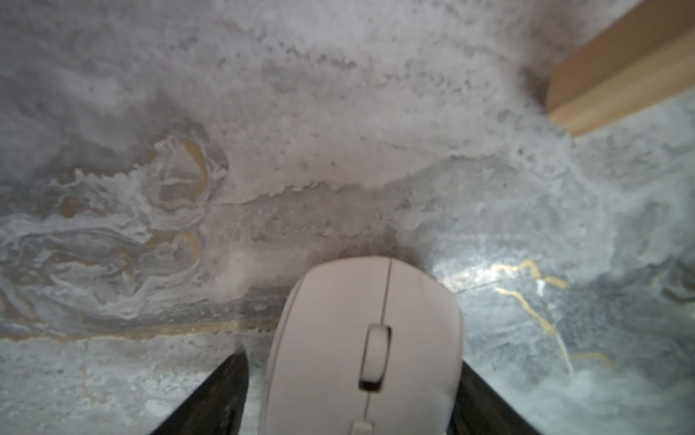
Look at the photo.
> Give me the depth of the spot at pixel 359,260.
Looks like 7.4 cm.
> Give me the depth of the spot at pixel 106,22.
Looks like 6.0 cm.
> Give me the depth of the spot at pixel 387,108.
Looks like 6.7 cm.
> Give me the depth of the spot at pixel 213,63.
Looks like 6.3 cm.
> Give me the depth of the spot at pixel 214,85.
Looks like 6.5 cm.
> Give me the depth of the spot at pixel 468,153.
Looks like 7.1 cm.
